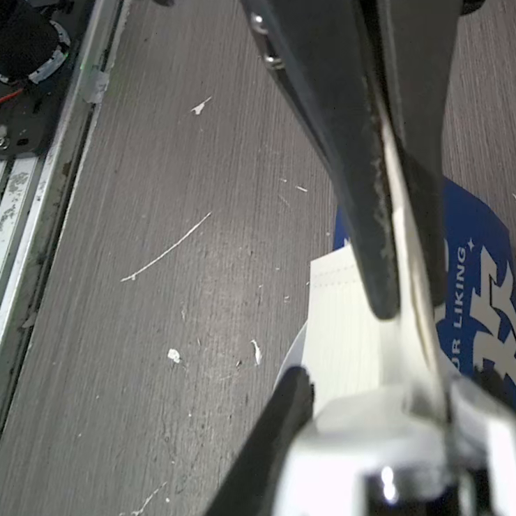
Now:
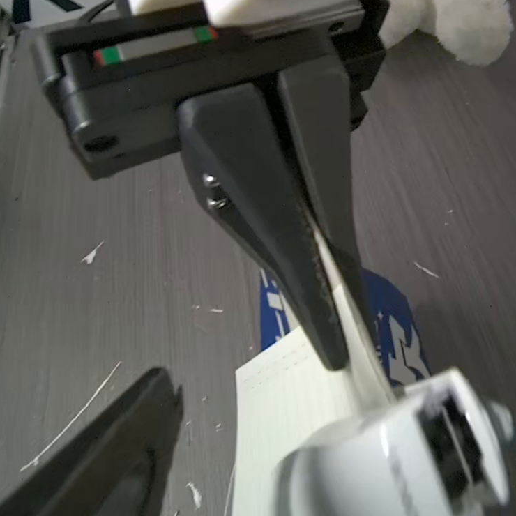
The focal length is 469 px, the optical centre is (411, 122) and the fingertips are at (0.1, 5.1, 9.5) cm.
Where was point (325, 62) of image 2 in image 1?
out of view
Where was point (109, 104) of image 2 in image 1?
out of view
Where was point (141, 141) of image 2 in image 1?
out of view
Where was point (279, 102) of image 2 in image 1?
out of view
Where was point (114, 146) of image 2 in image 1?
out of view
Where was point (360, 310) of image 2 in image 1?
[424, 247]
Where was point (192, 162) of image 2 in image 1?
out of view
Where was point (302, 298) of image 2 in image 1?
[351, 215]
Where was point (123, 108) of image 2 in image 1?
out of view
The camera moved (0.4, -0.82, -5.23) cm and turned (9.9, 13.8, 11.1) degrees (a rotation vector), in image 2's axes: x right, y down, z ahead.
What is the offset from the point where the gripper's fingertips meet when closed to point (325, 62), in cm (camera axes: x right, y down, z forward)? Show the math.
Same point in image 1: out of view, so can't triangulate
Depth ≈ 14.4 cm
Right of the camera = (x - centre x) * depth / focal length = (325 - 411) * 14.4 / 469 = -2.6 cm
Down from the camera = (y - centre y) * depth / focal length = (62 - 122) * 14.4 / 469 = -1.8 cm
From the fingertips = (right, down, depth) - fingertips = (-2.6, -1.8, 14.4) - (0.1, 5.1, 9.5) = (-2.7, -6.9, 4.9) cm
Between the fingers? no
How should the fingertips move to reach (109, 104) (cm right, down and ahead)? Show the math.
Same point in image 1: out of view, so can't triangulate
Depth ≈ 11.9 cm
Right of the camera = (x - centre x) * depth / focal length = (109 - 411) * 11.9 / 469 = -7.7 cm
Down from the camera = (y - centre y) * depth / focal length = (104 - 122) * 11.9 / 469 = -0.5 cm
From the fingertips = (right, down, depth) - fingertips = (-7.7, -0.5, 11.9) - (0.1, 5.1, 9.5) = (-7.8, -5.6, 2.4) cm
Between the fingers? no
